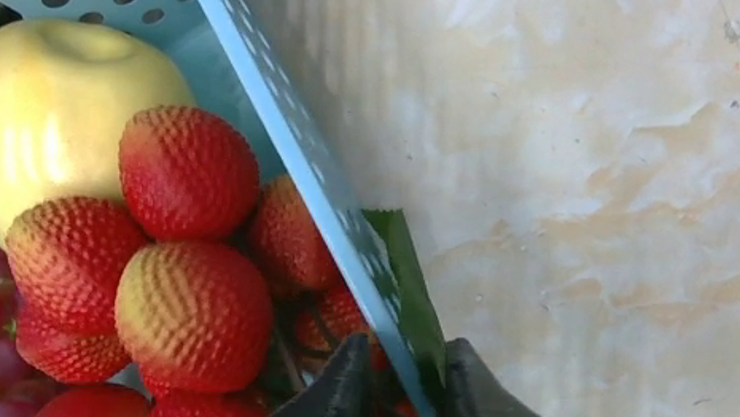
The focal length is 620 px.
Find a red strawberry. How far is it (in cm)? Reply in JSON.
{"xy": [186, 169], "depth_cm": 15.8}
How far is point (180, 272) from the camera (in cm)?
14.7
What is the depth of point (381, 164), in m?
0.230
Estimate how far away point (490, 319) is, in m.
0.224
